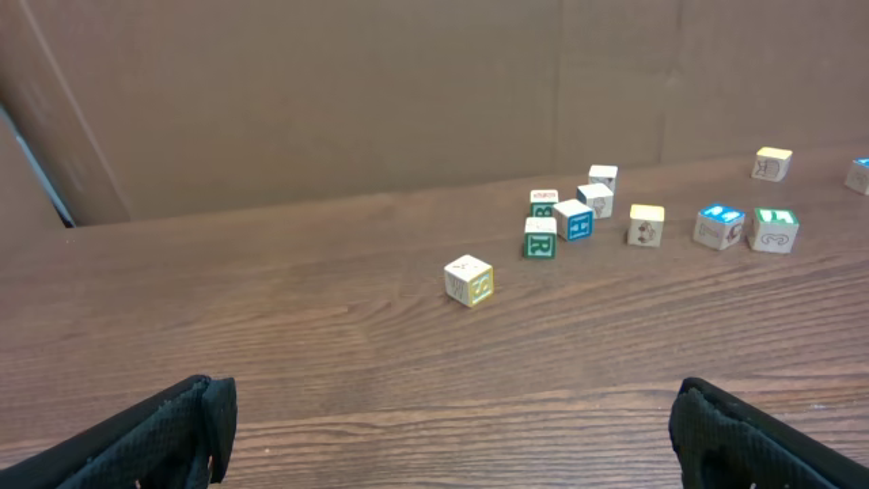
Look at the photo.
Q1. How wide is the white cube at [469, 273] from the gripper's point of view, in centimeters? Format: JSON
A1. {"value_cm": 4.2}

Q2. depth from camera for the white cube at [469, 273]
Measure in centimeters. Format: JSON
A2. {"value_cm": 37.8}

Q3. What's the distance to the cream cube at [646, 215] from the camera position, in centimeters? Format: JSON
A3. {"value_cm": 43.1}

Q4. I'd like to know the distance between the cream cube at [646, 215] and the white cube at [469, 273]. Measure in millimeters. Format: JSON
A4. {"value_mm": 194}

